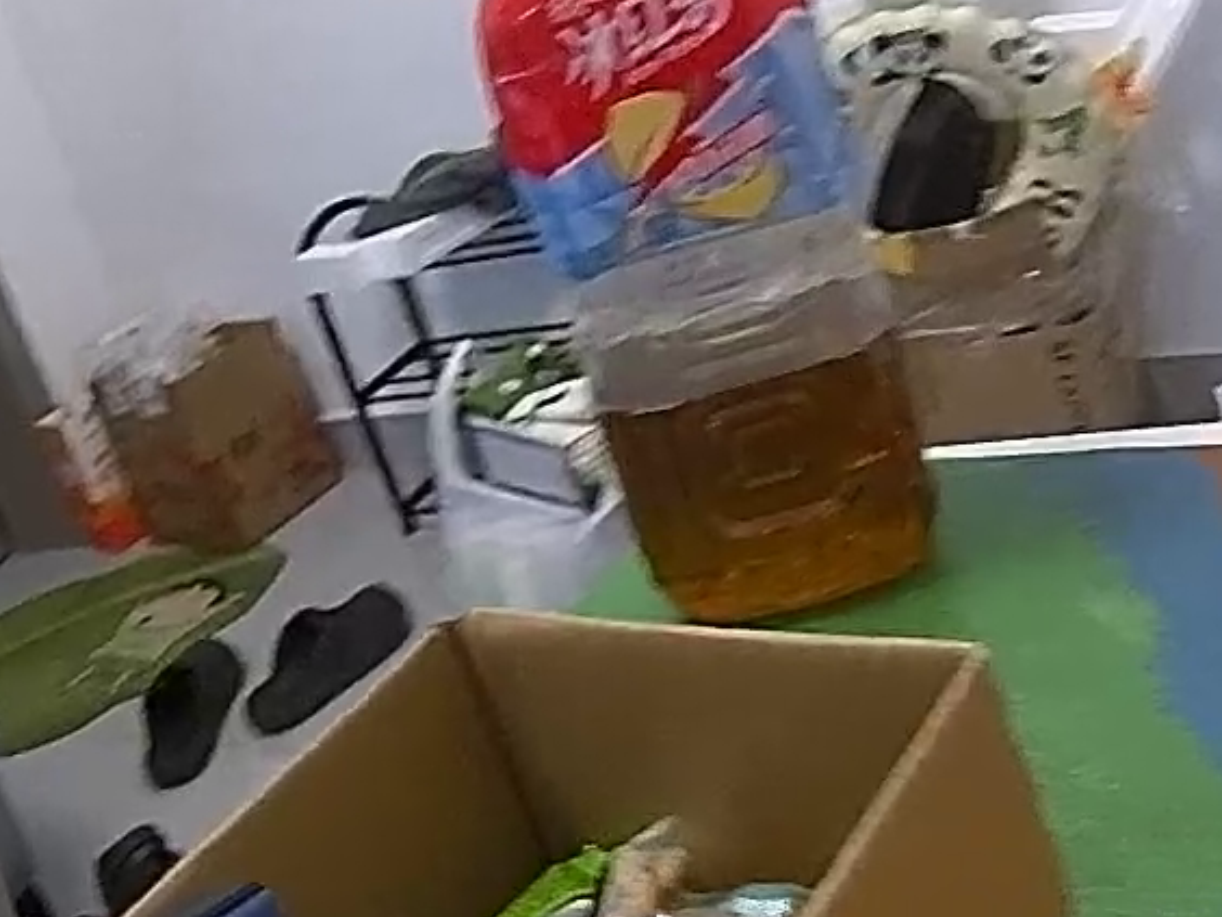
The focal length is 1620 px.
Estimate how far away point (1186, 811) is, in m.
0.418
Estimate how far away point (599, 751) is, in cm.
39.9
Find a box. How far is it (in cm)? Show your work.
Position in the image: (226, 443)
Endpoints: (188, 360), (261, 536)
Apparent size = √((261 − 188)² + (536 − 360)²) = 191 px
True size ≈ 31.3 cm
Depth = focal length × true size ÷ apparent size = 1620 × 31.3 ÷ 191 = 265.5 cm
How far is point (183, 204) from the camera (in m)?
2.569
